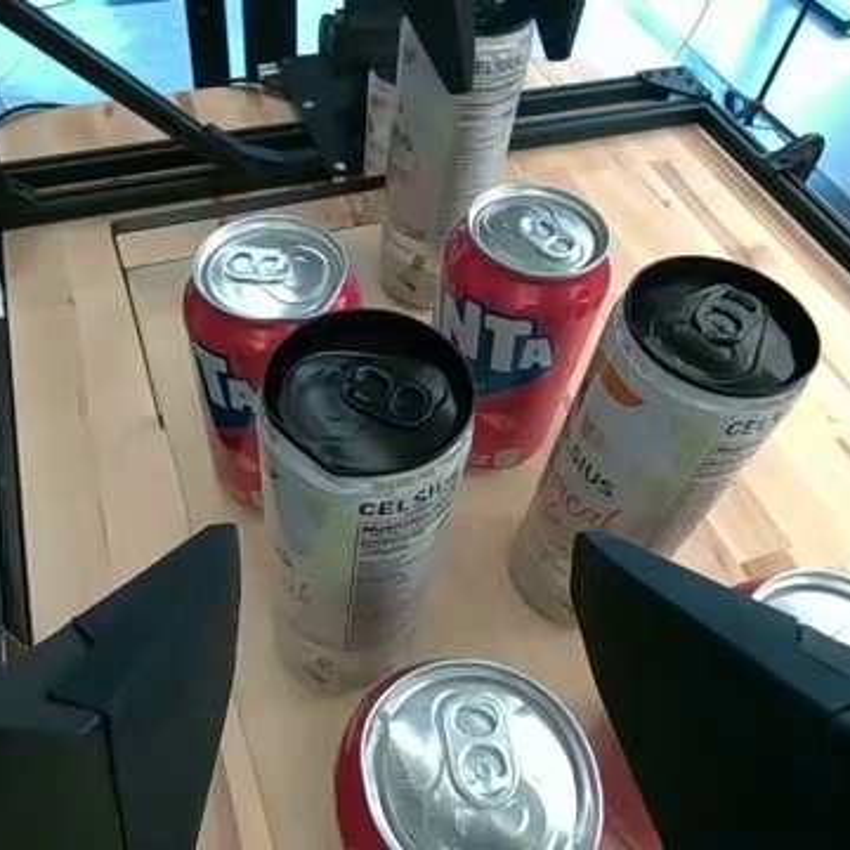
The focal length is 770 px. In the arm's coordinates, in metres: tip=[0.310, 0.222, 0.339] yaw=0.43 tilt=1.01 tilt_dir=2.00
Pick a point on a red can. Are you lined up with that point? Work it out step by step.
Red can: at (478, 756)
Where the gripper would land if lowered vertically: (401, 726)
Gap right in the picture ~ 0.017 m
Gap up in the picture ~ -0.007 m
Picture right, in the arm's axes = (cos(yaw), sin(yaw)) = (cos(0.43), sin(0.43)) = (0.909, 0.417)
Picture up, in the arm's axes = (-sin(yaw), cos(yaw)) = (-0.417, 0.909)
Move = gap right * picture right + gap up * picture up = 0.017 * (0.909, 0.417) + (-0.007) * (-0.417, 0.909) = (0.018, 0.001) m
Target = tip + move = (0.310, 0.222) + (0.018, 0.001) = (0.328, 0.223) m
Length of the move = sqrt(0.018**2 + 0.001**2) = 0.018 m
Lined up (within 0.02 m)? 0.018 < 0.02, so yes
